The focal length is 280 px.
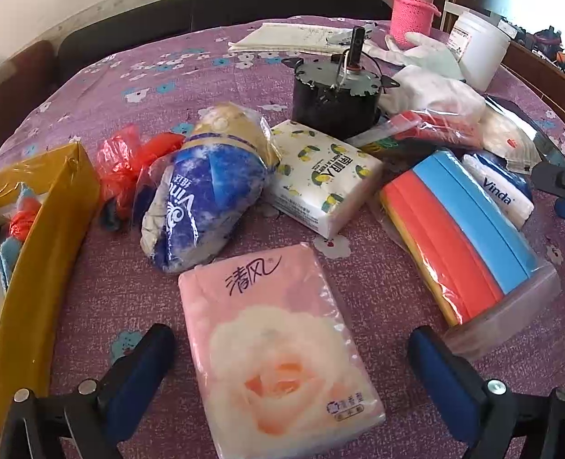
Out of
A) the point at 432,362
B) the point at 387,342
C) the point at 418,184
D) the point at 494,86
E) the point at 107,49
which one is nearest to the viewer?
the point at 432,362

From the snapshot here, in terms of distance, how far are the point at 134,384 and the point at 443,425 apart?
0.120 metres

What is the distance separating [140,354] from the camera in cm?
8.1

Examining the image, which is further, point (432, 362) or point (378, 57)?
point (378, 57)

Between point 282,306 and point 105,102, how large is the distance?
1.159ft

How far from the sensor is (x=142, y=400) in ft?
0.235

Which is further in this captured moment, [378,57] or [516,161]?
[378,57]

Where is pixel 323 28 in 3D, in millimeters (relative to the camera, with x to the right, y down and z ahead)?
(74, -386, 421)

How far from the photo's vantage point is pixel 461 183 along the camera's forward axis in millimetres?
116

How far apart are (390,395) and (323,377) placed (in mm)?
39

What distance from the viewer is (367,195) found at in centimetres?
14.0

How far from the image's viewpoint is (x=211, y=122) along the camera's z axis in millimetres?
125

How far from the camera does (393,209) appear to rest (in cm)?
13.2

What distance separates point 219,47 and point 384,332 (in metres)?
0.464

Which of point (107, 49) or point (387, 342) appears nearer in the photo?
point (387, 342)

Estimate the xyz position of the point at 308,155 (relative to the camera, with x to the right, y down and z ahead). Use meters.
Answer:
(0.014, -0.039, 0.142)

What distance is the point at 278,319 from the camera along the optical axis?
9.1cm

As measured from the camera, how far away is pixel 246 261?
4.12 inches

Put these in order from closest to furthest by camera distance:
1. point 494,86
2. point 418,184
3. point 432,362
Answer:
point 432,362 → point 418,184 → point 494,86

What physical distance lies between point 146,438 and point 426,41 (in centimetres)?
47.7

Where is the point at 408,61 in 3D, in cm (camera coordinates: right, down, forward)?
(15.8, -22.0, 28.1)

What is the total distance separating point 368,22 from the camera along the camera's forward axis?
0.469 metres

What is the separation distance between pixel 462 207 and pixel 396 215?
0.034 meters
